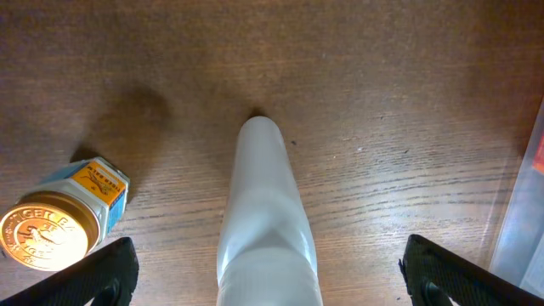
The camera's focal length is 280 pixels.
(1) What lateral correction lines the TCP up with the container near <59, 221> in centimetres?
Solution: 9.6 cm to the left
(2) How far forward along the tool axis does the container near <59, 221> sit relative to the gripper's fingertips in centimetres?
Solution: 2.7 cm
